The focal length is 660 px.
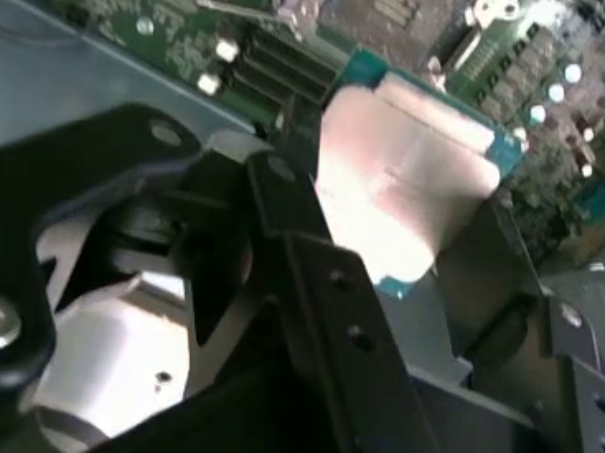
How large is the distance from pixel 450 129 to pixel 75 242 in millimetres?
83

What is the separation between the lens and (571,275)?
0.332 metres

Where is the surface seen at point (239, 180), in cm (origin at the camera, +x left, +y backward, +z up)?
(1.0, -11.1, 0.8)

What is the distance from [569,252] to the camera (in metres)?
0.355

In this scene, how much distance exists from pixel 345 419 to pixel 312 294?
1.9 cm

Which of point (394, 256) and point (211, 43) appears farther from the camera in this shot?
point (211, 43)

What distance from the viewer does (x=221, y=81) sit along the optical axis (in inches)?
12.93

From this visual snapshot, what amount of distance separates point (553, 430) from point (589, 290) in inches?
10.15

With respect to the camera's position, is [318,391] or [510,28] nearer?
[318,391]

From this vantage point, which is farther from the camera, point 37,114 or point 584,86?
point 584,86

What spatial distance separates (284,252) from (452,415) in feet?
0.100

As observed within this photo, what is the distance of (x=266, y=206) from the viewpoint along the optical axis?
0.327 feet

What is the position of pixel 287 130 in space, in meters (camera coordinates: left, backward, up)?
(0.003, -0.130, 0.019)

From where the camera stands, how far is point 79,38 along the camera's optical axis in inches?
12.71

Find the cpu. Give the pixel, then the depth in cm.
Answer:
[406,168], 14.5 cm

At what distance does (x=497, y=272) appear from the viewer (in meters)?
0.133

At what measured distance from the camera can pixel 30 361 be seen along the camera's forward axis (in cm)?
6.3

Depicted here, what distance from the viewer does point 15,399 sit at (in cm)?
6.3
